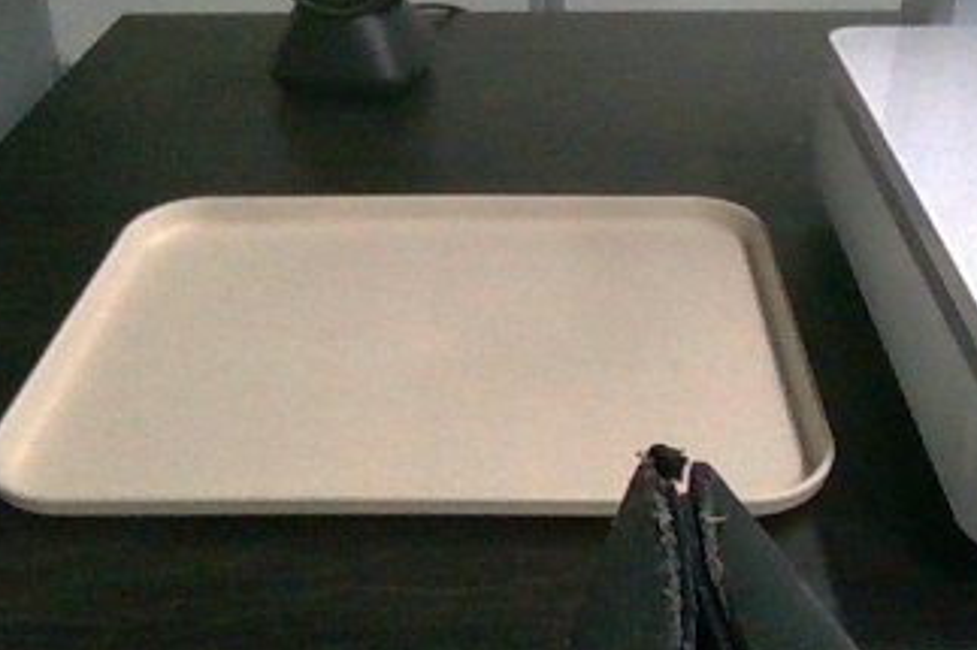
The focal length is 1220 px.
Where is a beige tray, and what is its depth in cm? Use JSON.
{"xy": [421, 358], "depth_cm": 49.7}
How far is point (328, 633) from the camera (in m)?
0.374
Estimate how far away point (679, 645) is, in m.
0.077
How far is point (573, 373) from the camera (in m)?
0.483
